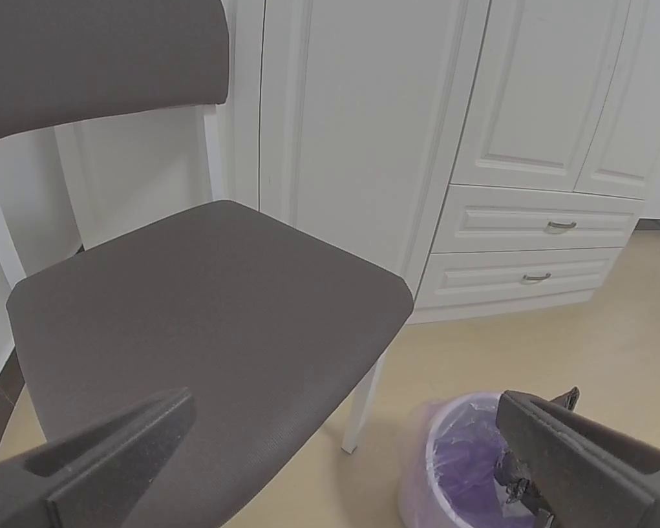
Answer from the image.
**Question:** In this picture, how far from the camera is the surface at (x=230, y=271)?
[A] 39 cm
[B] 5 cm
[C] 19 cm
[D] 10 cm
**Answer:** A

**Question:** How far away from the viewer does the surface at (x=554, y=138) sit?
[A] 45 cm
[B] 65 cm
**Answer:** B

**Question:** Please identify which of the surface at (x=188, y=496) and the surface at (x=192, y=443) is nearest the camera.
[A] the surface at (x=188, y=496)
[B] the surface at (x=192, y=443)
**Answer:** A

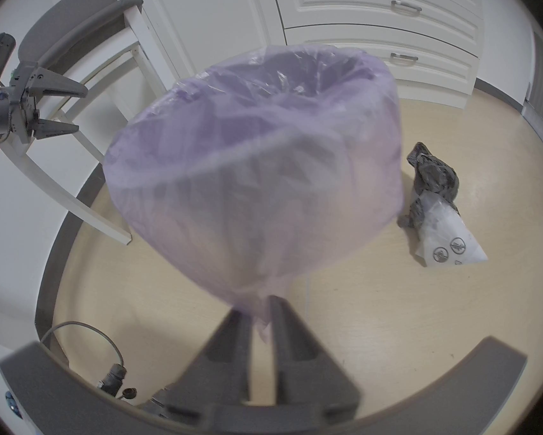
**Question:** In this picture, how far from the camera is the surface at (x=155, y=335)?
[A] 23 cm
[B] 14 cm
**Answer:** A

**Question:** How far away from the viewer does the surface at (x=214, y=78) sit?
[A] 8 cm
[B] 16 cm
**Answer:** B

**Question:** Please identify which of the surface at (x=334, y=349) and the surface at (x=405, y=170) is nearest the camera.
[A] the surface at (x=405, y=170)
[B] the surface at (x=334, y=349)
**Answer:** B

